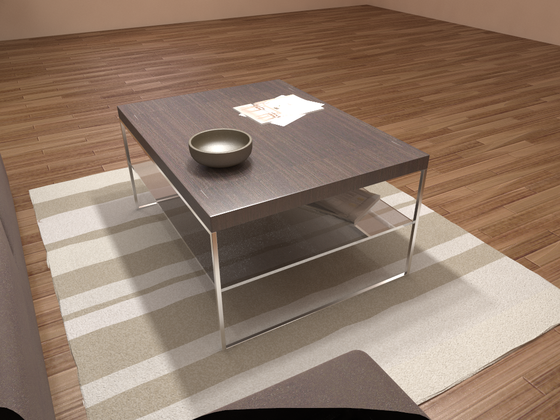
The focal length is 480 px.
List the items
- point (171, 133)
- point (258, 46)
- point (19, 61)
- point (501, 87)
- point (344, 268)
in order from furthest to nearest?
1. point (258, 46)
2. point (19, 61)
3. point (501, 87)
4. point (344, 268)
5. point (171, 133)

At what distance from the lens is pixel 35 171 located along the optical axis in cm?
289

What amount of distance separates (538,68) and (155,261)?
445 cm

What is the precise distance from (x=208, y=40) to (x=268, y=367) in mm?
5117

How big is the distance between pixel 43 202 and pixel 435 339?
2066mm

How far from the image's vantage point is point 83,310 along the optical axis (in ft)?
6.13

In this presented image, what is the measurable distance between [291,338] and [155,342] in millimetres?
484

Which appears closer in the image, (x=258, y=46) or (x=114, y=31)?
(x=258, y=46)

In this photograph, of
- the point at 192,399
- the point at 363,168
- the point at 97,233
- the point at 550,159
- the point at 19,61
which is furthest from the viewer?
the point at 19,61

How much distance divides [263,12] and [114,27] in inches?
89.4

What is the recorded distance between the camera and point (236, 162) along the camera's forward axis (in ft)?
5.31

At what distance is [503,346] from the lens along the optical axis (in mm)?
1701

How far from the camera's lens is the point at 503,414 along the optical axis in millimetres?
1476

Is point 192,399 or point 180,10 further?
point 180,10

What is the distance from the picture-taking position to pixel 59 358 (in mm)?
1669

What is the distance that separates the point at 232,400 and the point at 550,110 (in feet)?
11.4

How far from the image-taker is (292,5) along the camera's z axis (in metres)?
7.68

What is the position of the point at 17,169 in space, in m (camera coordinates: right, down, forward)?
(-1.58, -0.25, 2.92)

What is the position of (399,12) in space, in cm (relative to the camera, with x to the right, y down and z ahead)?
(188, -310, 763)

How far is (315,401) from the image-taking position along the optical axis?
2.89ft

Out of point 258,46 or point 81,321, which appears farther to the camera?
point 258,46

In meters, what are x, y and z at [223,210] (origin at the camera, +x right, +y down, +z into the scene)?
(-0.17, 0.00, 1.43)

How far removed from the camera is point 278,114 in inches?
82.8
